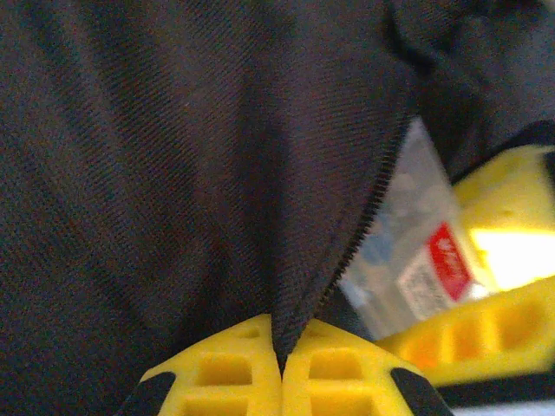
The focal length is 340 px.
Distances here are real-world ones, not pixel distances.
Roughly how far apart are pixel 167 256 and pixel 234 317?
28 mm

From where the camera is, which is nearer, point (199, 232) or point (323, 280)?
point (323, 280)

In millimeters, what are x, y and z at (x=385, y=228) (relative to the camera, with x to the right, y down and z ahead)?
(30, 6, 95)

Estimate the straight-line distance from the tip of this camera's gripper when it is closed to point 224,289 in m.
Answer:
0.023

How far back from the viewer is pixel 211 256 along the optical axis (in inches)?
4.05

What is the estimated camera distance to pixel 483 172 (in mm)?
111

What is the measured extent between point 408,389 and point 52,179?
3.73 inches

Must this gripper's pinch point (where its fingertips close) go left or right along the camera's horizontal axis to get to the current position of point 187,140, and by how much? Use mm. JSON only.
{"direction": "left", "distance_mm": 28}

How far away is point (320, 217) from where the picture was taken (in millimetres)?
78

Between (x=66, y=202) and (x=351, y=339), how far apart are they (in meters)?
0.080

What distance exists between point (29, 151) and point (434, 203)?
0.113 meters

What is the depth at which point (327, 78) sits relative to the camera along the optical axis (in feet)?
0.291

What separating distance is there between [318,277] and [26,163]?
0.261ft

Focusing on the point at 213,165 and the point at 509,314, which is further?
the point at 213,165

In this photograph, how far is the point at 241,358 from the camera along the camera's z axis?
0.232 feet

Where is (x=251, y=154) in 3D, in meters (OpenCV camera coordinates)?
(-0.008, -0.015, 0.099)

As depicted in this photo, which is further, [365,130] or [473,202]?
[473,202]

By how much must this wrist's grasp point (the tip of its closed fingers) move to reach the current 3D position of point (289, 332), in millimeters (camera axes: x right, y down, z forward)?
(1, -9, -23)

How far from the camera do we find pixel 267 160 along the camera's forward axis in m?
0.094

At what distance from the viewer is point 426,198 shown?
0.331ft

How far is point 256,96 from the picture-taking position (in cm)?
9.9

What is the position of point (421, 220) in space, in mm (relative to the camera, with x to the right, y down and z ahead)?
(41, 4, 99)

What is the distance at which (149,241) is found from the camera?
9.7cm

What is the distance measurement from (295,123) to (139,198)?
0.048 meters
